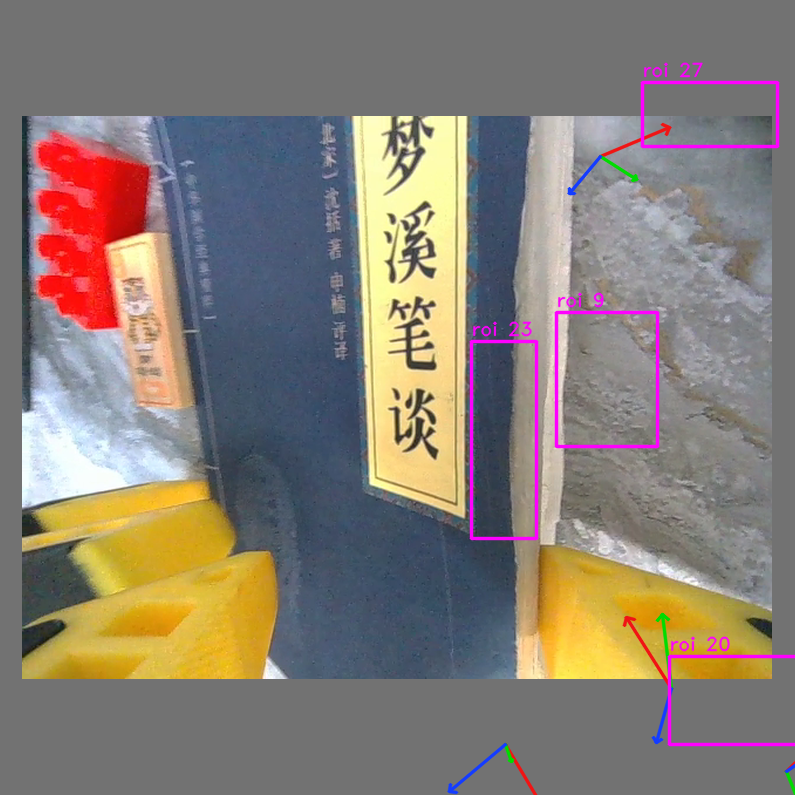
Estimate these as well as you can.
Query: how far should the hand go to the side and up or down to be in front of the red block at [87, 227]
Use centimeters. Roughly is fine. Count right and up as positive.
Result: (-11, +6)
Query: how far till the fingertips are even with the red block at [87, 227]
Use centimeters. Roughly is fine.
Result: 10
